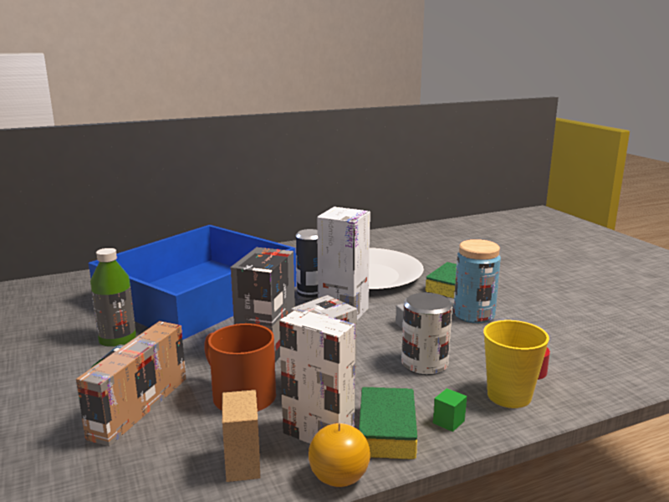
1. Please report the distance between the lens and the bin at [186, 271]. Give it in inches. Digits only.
54.4
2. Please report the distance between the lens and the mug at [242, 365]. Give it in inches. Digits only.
33.7
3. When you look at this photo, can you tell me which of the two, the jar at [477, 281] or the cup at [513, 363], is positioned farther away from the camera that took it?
jar
